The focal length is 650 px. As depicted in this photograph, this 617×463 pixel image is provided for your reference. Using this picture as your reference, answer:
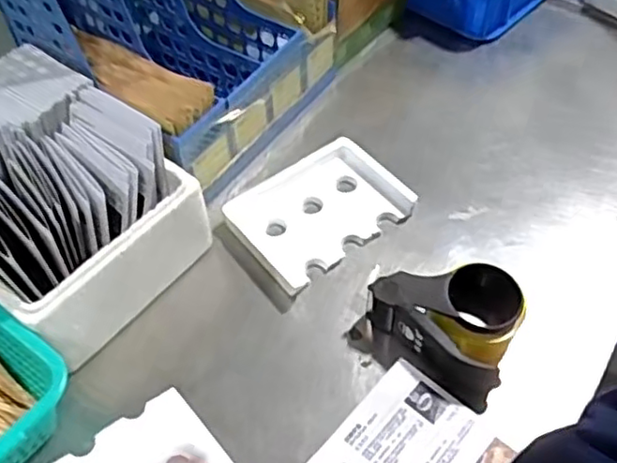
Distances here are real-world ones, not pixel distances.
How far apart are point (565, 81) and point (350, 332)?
0.53 metres

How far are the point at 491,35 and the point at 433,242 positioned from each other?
15.12 inches

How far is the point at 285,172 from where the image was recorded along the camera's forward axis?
0.83m

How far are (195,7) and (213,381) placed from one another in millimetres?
522

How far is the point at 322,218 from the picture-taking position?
806 millimetres

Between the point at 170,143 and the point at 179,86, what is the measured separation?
72mm

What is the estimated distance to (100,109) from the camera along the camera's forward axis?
68.8 centimetres

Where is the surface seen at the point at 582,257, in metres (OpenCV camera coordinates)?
(0.322, 0.030, 0.768)

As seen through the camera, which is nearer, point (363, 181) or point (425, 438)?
point (425, 438)

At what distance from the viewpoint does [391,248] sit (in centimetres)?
78.3

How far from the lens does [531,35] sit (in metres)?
0.98

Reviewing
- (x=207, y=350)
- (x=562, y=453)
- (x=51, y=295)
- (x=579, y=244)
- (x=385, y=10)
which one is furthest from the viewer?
(x=385, y=10)

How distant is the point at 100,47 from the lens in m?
0.79

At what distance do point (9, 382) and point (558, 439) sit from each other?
1.723 ft

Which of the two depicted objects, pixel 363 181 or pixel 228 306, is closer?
pixel 228 306

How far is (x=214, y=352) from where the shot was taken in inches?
26.99

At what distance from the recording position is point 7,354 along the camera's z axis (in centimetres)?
64.1

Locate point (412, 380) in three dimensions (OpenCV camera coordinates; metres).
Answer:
(0.104, 0.150, 0.658)

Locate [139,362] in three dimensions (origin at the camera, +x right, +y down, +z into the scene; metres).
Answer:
(-0.180, 0.139, 0.697)

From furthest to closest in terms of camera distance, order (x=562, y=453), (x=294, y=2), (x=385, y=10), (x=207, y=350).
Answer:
(x=385, y=10) → (x=294, y=2) → (x=207, y=350) → (x=562, y=453)

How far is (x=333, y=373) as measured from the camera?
68.9 cm

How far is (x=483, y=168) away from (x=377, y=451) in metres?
0.41
